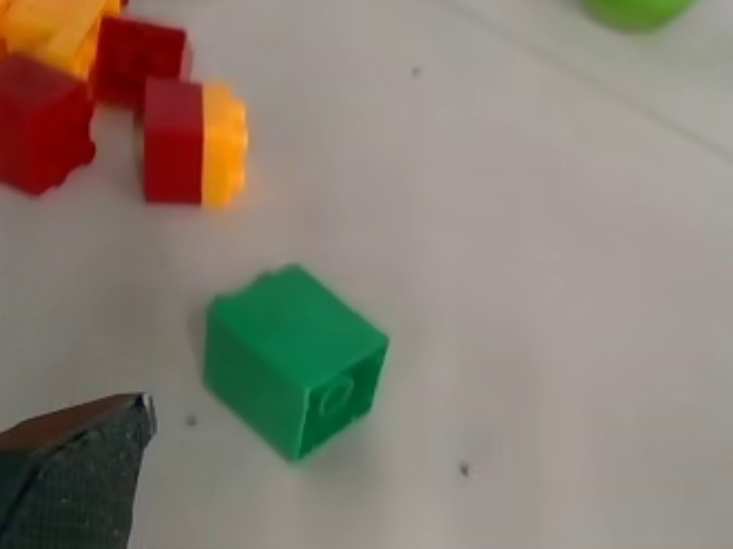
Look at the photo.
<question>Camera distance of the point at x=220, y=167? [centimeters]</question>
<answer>30.6</answer>
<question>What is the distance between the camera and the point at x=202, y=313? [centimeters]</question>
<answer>27.4</answer>
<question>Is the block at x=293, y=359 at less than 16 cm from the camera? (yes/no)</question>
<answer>No.</answer>
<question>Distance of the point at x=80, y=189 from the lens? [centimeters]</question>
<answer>31.1</answer>
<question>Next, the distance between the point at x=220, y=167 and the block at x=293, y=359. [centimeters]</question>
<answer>10.5</answer>
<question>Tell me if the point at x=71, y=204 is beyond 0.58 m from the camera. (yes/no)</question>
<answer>No.</answer>
